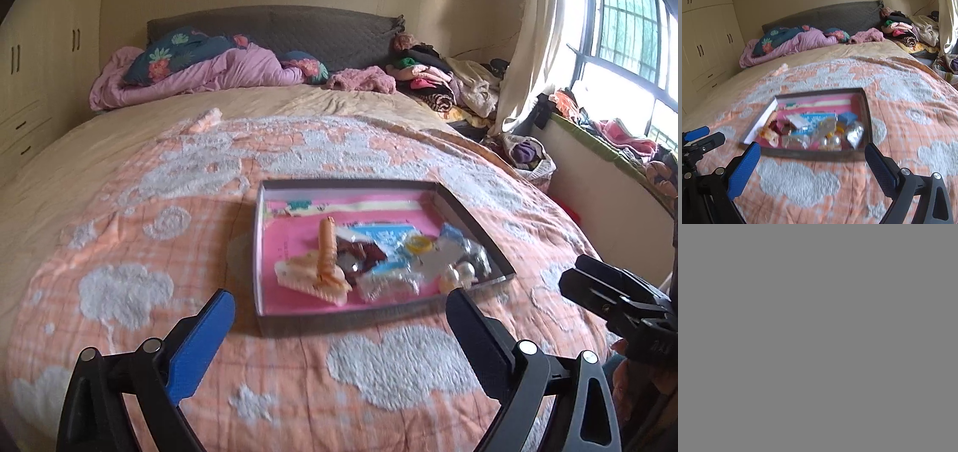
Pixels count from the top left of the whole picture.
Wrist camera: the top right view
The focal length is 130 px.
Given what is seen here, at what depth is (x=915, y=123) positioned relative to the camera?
256 mm

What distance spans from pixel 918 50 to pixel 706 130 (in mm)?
1815

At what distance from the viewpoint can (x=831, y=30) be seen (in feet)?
4.512

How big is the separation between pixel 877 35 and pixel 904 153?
142.4cm

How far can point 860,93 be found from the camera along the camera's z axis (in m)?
0.382

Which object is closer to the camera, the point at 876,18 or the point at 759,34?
the point at 876,18

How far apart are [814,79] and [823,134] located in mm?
395

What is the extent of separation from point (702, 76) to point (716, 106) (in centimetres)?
168.0

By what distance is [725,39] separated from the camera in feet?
6.004

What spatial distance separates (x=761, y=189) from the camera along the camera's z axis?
0.695ft

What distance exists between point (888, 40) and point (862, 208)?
1582 millimetres

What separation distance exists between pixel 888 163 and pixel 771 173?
24.2 cm

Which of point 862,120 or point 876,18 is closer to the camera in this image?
point 862,120

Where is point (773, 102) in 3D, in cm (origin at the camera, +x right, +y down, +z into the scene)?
(-16.1, -3.2, 43.4)

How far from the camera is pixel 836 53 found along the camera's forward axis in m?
1.004

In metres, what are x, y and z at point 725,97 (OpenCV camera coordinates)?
(-0.657, -0.099, 0.744)

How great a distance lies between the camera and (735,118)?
45.8 centimetres

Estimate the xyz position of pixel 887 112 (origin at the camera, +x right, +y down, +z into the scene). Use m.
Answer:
(0.175, 0.003, 0.311)

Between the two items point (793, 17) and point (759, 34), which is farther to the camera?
point (759, 34)

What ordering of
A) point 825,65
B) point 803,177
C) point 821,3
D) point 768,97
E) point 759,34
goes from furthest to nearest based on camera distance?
1. point 759,34
2. point 821,3
3. point 825,65
4. point 768,97
5. point 803,177

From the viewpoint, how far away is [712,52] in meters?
1.609

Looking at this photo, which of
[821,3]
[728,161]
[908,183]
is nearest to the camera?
[908,183]

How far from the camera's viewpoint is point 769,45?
1.361 meters
